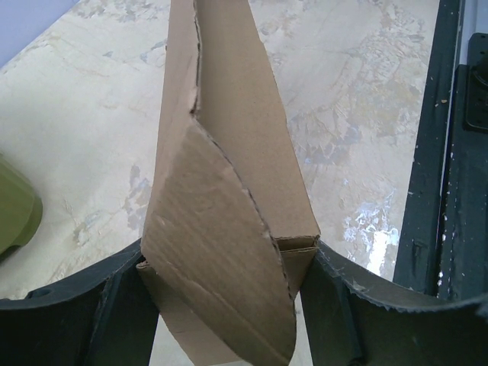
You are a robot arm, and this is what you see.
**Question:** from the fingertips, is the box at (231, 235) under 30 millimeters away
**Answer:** nope

